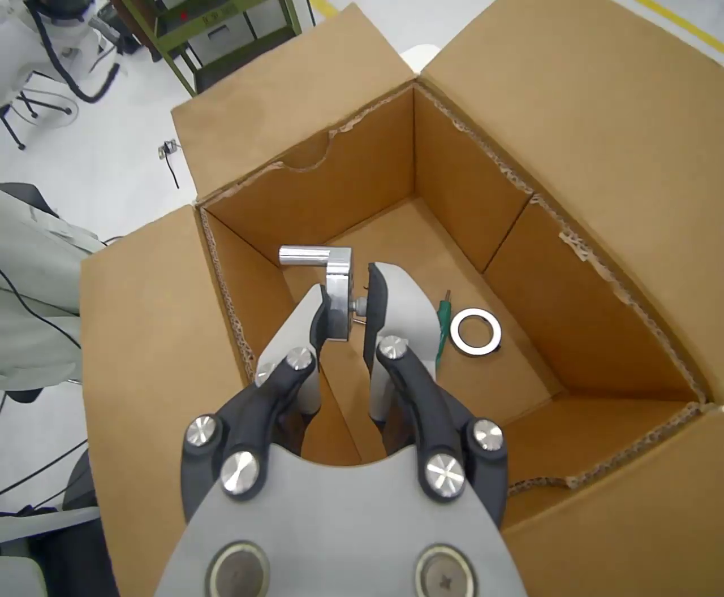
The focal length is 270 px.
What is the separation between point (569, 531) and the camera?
10.8cm

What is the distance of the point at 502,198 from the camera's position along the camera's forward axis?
7.82 inches

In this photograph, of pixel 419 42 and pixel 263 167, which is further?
pixel 419 42

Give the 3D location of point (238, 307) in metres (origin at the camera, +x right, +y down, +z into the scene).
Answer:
(-0.089, 0.018, 0.209)

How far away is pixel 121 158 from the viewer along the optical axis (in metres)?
1.503

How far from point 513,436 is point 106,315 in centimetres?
35.4

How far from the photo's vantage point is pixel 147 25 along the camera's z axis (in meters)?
0.982

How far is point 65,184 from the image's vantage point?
1.534m

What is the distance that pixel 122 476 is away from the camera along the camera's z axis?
0.524 ft

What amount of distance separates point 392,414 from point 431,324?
0.111ft

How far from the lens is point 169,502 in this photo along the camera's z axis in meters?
0.152

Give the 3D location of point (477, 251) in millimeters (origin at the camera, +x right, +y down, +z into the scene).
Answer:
(135, -36, 285)

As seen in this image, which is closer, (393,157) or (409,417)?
(409,417)

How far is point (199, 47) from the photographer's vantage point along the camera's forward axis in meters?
1.292

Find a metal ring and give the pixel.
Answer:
(478, 331)

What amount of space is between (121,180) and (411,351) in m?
1.979
